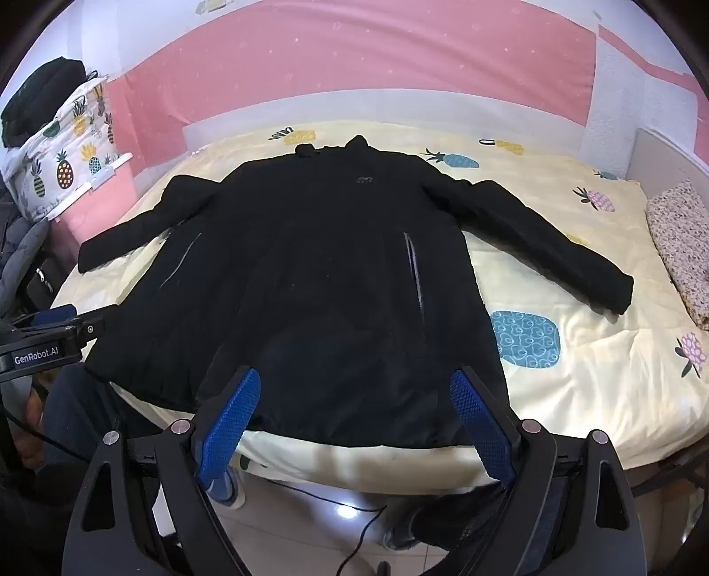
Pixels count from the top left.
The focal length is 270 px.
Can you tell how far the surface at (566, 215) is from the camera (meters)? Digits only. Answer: 0.487
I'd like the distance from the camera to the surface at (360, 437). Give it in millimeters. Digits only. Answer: 216
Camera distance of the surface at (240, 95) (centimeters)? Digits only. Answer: 80.1
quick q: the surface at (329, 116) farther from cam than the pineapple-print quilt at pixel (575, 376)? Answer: yes
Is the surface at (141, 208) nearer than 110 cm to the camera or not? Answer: yes
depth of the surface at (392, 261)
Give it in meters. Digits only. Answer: 0.335
